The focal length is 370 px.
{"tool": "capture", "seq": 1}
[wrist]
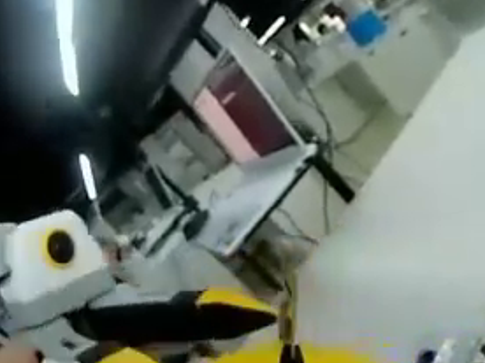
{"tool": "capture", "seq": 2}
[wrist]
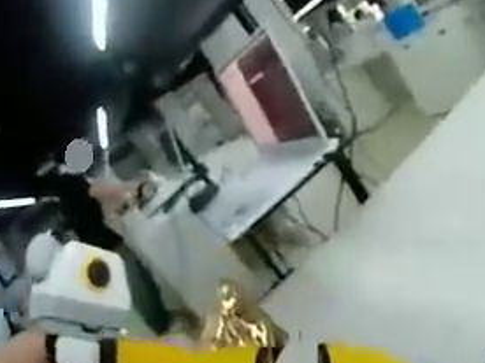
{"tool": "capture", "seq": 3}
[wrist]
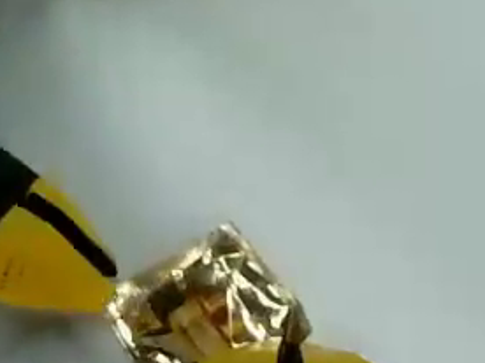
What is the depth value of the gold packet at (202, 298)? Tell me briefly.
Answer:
0.13 m.
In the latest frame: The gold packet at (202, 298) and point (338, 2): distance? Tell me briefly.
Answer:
Approximately 0.26 m.
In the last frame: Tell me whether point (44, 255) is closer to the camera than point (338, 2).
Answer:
Yep.
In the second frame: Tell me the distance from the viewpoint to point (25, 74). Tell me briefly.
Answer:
Roughly 3.16 m.
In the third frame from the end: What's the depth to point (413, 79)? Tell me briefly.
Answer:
I'd estimate 2.55 m.
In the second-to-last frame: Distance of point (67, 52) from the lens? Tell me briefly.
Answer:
About 3.19 m.
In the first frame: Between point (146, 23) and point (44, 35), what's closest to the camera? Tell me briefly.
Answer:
Point (146, 23) sits closer.
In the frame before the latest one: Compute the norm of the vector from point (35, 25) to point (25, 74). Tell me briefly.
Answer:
I get 0.70 m.
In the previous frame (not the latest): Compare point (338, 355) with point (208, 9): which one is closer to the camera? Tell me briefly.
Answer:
Pretty sure it's point (338, 355).
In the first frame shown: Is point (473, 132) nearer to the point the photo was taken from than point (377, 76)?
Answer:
Yep.
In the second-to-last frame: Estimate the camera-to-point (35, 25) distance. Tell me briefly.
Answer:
The camera is 2.63 m from point (35, 25).
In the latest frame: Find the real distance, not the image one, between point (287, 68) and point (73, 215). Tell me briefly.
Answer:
I'd say 0.15 m.
